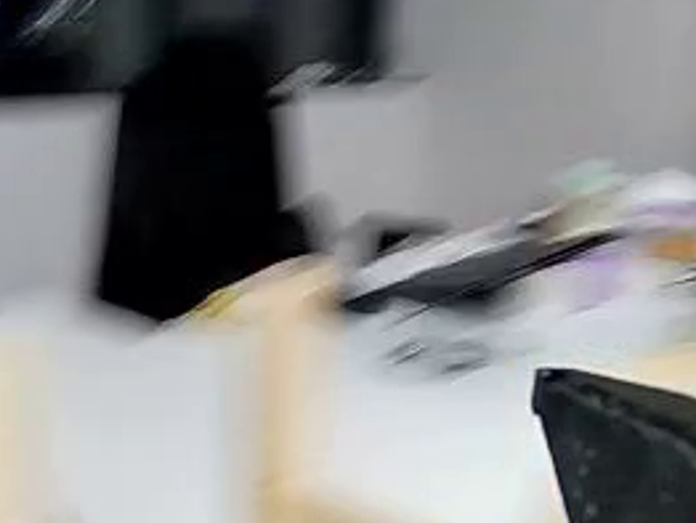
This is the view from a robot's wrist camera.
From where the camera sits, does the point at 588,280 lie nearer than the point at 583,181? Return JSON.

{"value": true}

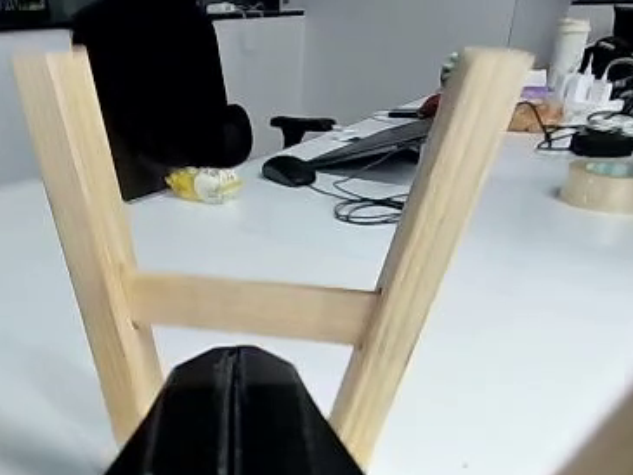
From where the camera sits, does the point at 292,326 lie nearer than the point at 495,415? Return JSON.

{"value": true}

